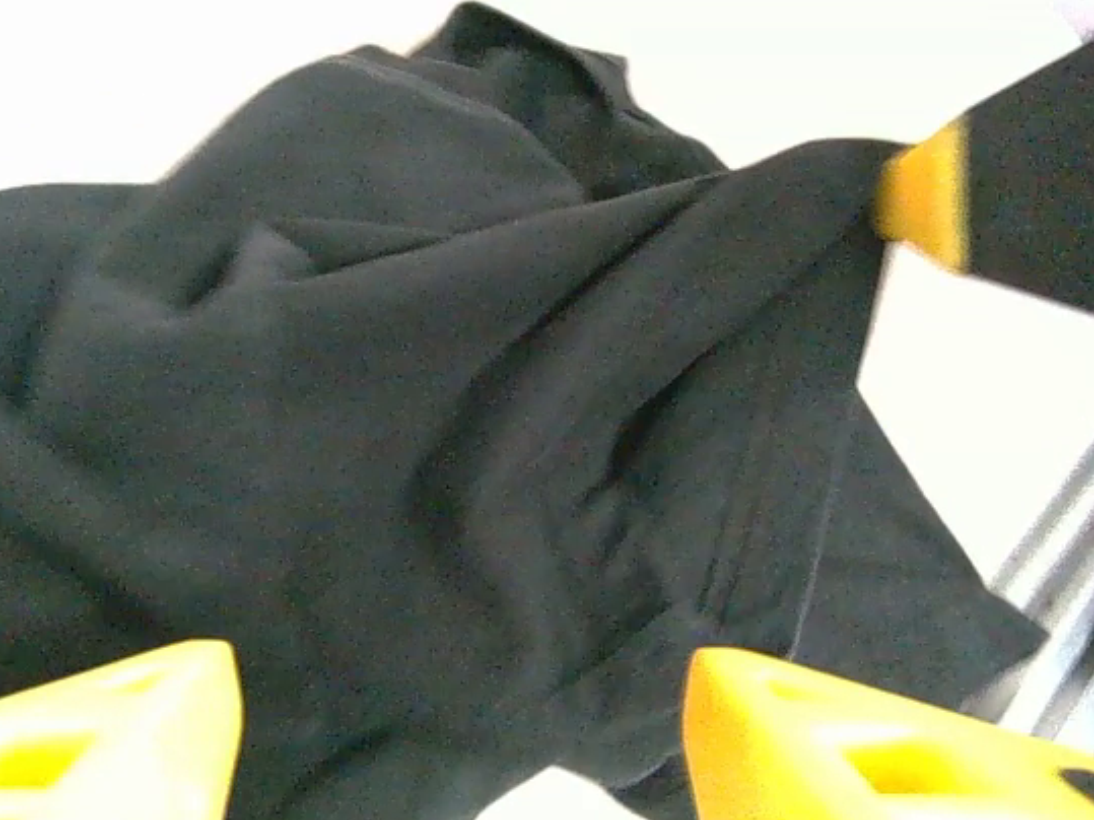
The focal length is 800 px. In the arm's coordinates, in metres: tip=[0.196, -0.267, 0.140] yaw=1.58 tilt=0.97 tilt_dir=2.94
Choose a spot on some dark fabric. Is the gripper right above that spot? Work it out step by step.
Dark fabric: at (429, 366)
Spot straight below the gripper: (333, 744)
Error right in the image ≈ 0.014 m
Error up in the image ≈ 0.084 m
Image right, in the arm's axes = (cos(yaw), sin(yaw)) = (cos(1.58), sin(1.58)) = (-0.009, 1.000)
Image up, in the arm's axes = (-sin(yaw), cos(yaw)) = (-1.000, -0.009)
Move = error right * image right + error up * image up = 0.014 * (-0.009, 1.000) + 0.084 * (-1.000, -0.009) = (-0.084, 0.013) m
Target = tip + move = (0.196, -0.267) + (-0.084, 0.013) = (0.112, -0.254) m
Distance to move = sqrt((-0.084)^2 + 0.013^2) = 0.085 m
Lined up (within 0.02 m)? 0.085 >= 0.02, so no
